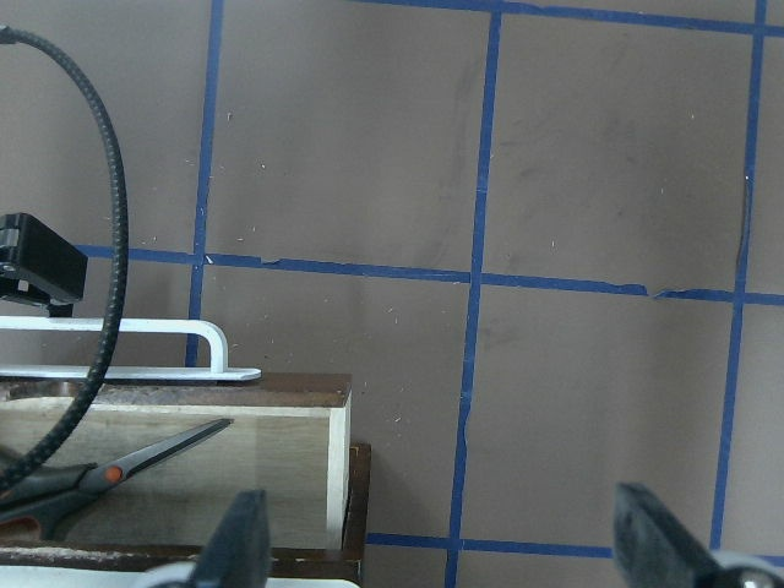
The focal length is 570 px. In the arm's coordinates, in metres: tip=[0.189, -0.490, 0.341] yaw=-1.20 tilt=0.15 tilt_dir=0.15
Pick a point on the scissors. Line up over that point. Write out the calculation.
Scissors: pixel (53, 493)
Where the gripper would land: (400, 376)
Error right in the picture ≈ -0.224 m
Error up in the picture ≈ -0.055 m
Picture right, in the arm's axes = (cos(yaw), sin(yaw)) = (cos(-1.20), sin(-1.20)) = (0.362, -0.932)
Picture up, in the arm's axes = (-sin(yaw), cos(yaw)) = (0.932, 0.362)
Move = error right * picture right + error up * picture up = -0.224 * (0.362, -0.932) + (-0.055) * (0.932, 0.362) = (-0.132, 0.189) m
New position = tip + move = (0.189, -0.490) + (-0.132, 0.189) = (0.057, -0.301) m
Distance to move = sqrt((-0.132)^2 + 0.189^2) = 0.231 m
Lined up before the move (within 0.02 m)? 0.231 >= 0.02, so no
